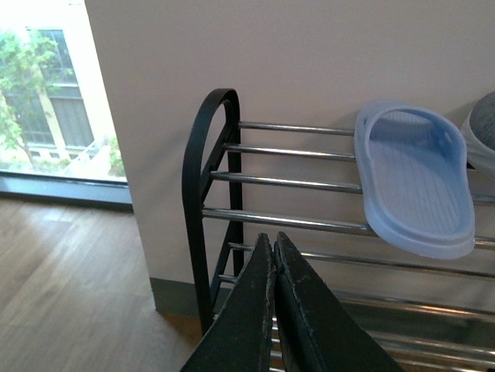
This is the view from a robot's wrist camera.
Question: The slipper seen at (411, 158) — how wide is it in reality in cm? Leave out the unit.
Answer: 9.3

